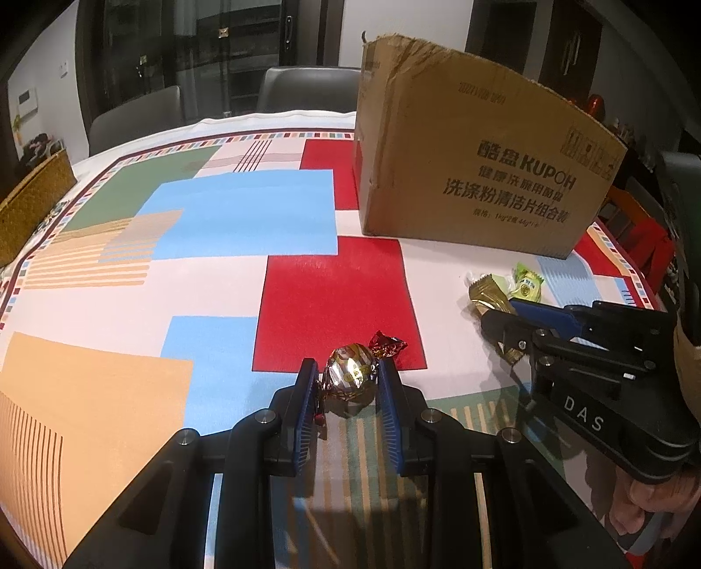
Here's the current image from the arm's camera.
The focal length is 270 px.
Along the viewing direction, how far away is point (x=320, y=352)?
142 millimetres
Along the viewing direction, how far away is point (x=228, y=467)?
52 millimetres
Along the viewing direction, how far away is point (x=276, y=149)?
320 millimetres
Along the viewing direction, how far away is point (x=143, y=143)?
400 millimetres
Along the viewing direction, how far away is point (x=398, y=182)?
163 millimetres
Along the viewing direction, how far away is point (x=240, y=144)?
338 millimetres
